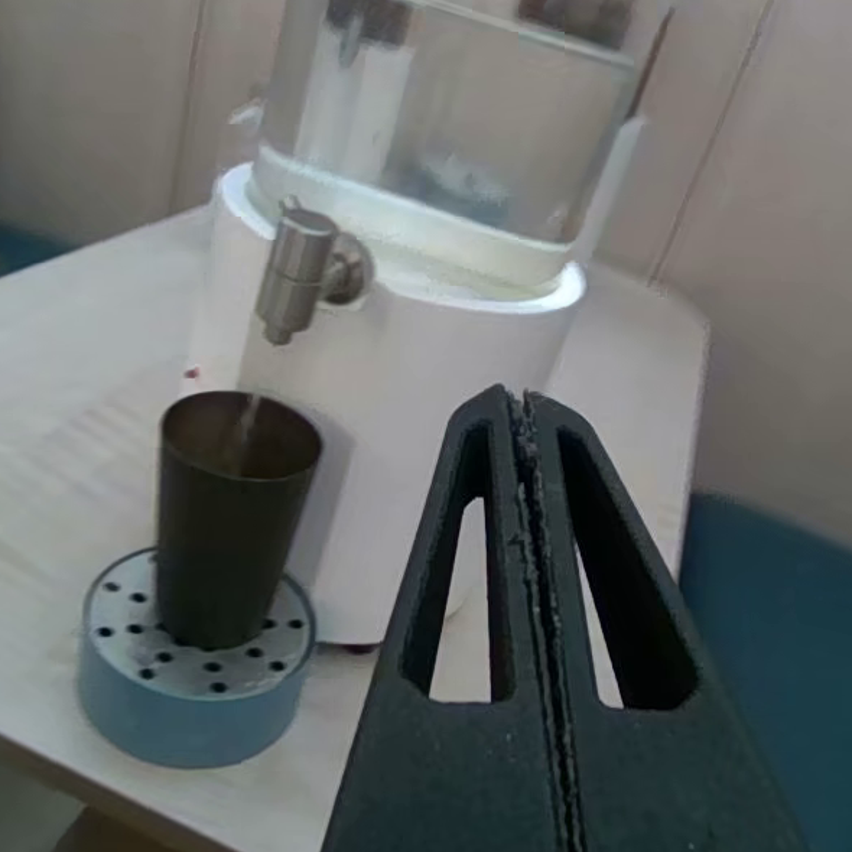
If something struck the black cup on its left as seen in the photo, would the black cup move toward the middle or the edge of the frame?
the middle

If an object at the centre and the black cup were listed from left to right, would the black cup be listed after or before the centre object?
before

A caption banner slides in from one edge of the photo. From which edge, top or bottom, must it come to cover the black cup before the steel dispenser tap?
bottom

